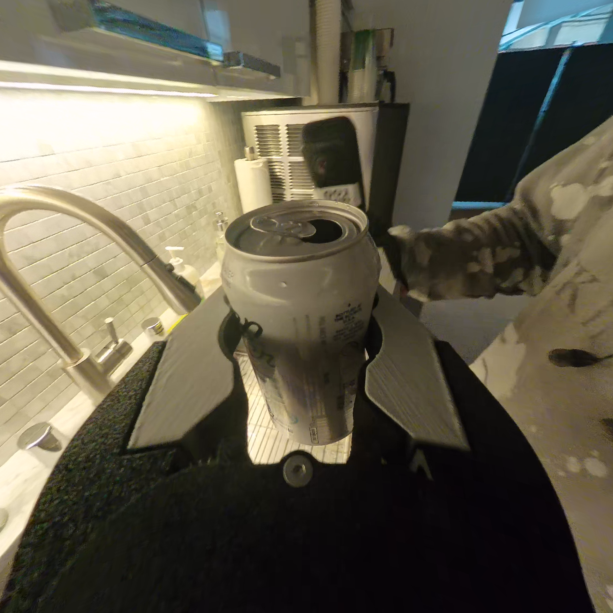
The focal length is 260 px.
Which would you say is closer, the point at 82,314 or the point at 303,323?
the point at 303,323

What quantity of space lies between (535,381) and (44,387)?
2.307ft

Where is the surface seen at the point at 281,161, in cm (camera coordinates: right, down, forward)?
(-9.7, -55.2, 97.8)

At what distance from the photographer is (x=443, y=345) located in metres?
0.090

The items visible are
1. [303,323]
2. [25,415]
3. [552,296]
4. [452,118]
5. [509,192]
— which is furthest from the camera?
[509,192]

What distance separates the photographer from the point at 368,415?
0.072 meters

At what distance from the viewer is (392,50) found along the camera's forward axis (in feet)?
4.644

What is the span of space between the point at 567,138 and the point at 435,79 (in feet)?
10.751

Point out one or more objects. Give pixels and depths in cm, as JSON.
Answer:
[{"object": "paper towel roll", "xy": [253, 182], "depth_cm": 90.8}, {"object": "white opened drink can", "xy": [298, 298], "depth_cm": 8.2}, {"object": "curved steel faucet", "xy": [37, 308], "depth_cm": 36.9}]

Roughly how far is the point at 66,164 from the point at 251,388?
23.02 inches

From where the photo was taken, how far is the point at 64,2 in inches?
6.06

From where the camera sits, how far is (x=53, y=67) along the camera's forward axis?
16.0cm

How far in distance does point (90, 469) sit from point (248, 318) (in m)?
0.056

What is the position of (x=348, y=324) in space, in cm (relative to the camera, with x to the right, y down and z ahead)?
(1.5, 0.7, 9.2)

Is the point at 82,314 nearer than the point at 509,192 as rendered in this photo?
Yes

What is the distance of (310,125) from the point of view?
0.191 m

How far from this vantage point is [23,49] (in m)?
0.145

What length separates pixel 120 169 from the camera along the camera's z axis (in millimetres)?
553
